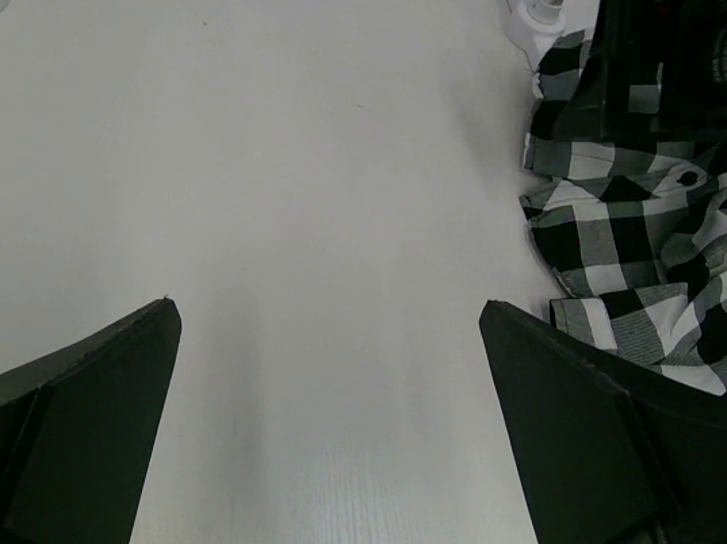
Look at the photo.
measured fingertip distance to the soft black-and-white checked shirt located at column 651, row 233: 420 millimeters
